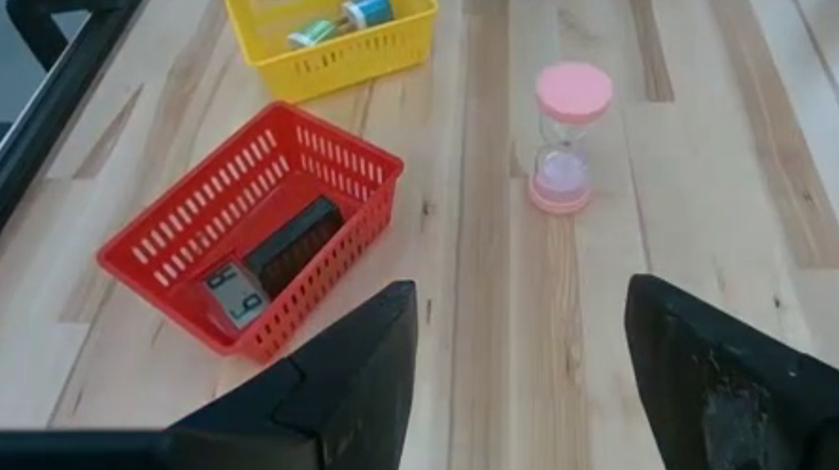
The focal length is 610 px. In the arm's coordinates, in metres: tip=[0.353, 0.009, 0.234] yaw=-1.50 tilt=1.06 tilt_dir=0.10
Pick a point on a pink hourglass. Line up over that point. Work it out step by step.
Pink hourglass: at (571, 83)
Going straight down, the gripper lands: below the picture
Error right in the picture ≈ 0.040 m
Error up in the picture ≈ 0.228 m
Picture right, in the arm's axes = (cos(yaw), sin(yaw)) = (cos(-1.50), sin(-1.50)) = (0.071, -0.997)
Picture up, in the arm's axes = (-sin(yaw), cos(yaw)) = (0.997, 0.071)
Move = error right × picture right + error up × picture up = 0.040 × (0.071, -0.997) + 0.228 × (0.997, 0.071) = (0.230, -0.024) m
Target = tip + move = (0.353, 0.009) + (0.230, -0.024) = (0.583, -0.015) m
Length of the move = √(0.230² + (-0.024)²) = 0.231 m
Already lined up (within 0.02 m)? 0.231 ≥ 0.02, so no
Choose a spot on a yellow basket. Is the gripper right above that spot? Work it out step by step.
Yellow basket: at (307, 72)
Going straight down, the gripper lands: below the picture
Error right in the picture ≈ -0.148 m
Error up in the picture ≈ 0.324 m
Picture right, in the arm's axes = (cos(yaw), sin(yaw)) = (cos(-1.50), sin(-1.50)) = (0.071, -0.997)
Picture up, in the arm's axes = (-sin(yaw), cos(yaw)) = (0.997, 0.071)
Move = error right × picture right + error up × picture up = -0.148 × (0.071, -0.997) + 0.324 × (0.997, 0.071) = (0.313, 0.171) m
Target = tip + move = (0.353, 0.009) + (0.313, 0.171) = (0.666, 0.180) m
Length of the move = √(0.313² + 0.171²) = 0.357 m
Lined up (within 0.02 m)? 0.357 ≥ 0.02, so no
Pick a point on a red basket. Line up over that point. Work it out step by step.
Red basket: at (290, 159)
Going straight down, the gripper lands: below the picture
Error right in the picture ≈ -0.154 m
Error up in the picture ≈ 0.252 m
Picture right, in the arm's axes = (cos(yaw), sin(yaw)) = (cos(-1.50), sin(-1.50)) = (0.071, -0.997)
Picture up, in the arm's axes = (-sin(yaw), cos(yaw)) = (0.997, 0.071)
Move = error right × picture right + error up × picture up = -0.154 × (0.071, -0.997) + 0.252 × (0.997, 0.071) = (0.240, 0.171) m
Target = tip + move = (0.353, 0.009) + (0.240, 0.171) = (0.593, 0.180) m
Length of the move = √(0.240² + 0.171²) = 0.295 m
Already lined up (within 0.02 m)? 0.295 ≥ 0.02, so no
